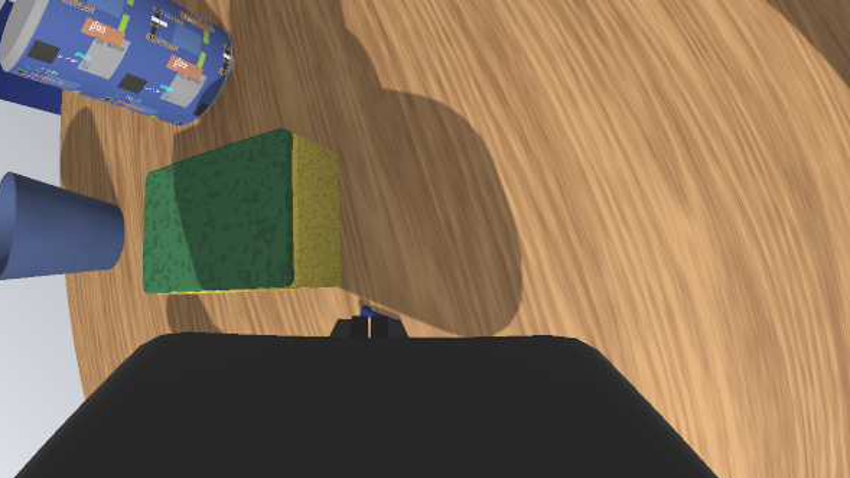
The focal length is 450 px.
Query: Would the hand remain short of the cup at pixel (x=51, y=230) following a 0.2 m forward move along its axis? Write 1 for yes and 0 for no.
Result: 0
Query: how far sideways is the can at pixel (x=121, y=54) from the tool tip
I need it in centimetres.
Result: I'd say 11.6 cm left.
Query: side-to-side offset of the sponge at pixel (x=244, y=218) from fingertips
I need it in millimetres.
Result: Maybe 48 mm left.
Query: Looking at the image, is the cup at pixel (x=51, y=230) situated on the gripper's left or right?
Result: Pretty sure it's left.
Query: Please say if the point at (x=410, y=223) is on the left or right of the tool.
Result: Confirmed: right.
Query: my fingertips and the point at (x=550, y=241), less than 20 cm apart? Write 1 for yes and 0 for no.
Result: 1
